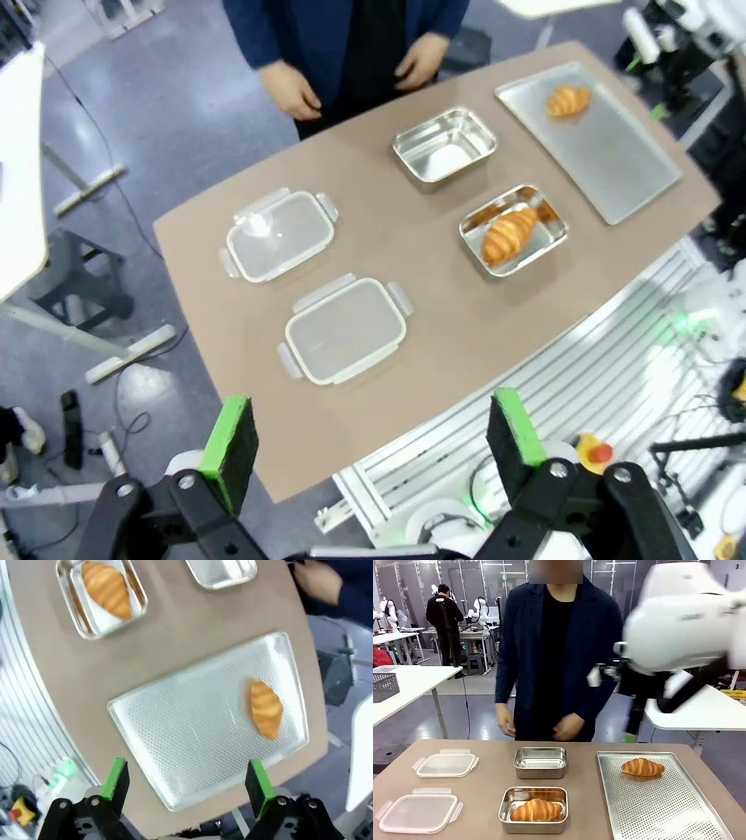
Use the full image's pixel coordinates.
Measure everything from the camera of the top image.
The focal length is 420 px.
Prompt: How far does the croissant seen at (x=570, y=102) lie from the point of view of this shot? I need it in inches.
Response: 32.7

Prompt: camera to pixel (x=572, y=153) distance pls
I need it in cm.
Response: 82.7

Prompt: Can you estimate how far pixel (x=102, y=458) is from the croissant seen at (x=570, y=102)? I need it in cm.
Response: 207.6

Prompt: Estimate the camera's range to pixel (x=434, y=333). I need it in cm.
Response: 70.5

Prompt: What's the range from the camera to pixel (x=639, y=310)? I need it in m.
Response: 0.849

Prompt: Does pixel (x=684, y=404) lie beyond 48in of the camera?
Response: no

